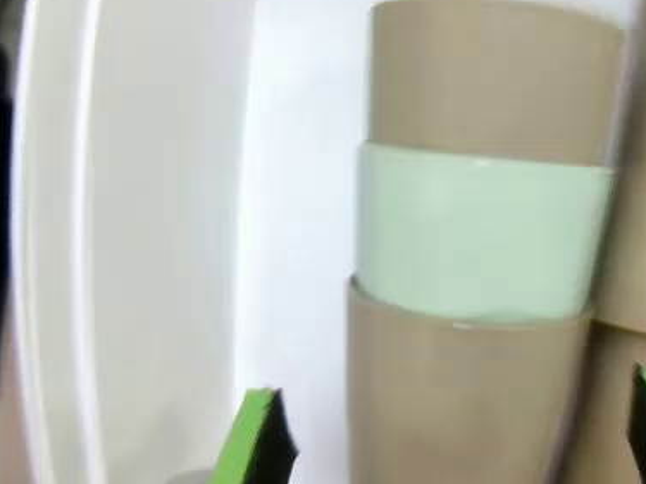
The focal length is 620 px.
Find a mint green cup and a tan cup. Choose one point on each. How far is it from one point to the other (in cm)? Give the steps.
Mint green cup: at (464, 238), depth ≈ 15.8 cm
Tan cup: at (491, 78), depth ≈ 15.1 cm
Gap in the image plane ≈ 4.0 cm
Depth gap = 15.8 − 15.1 = 0.7 cm
Straight-line distance = √(gap in the image plane² + depth gap²) = √(4.0² + 0.7²) = 4.1 cm
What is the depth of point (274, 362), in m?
0.254
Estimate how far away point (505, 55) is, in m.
0.150
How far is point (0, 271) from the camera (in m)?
0.527
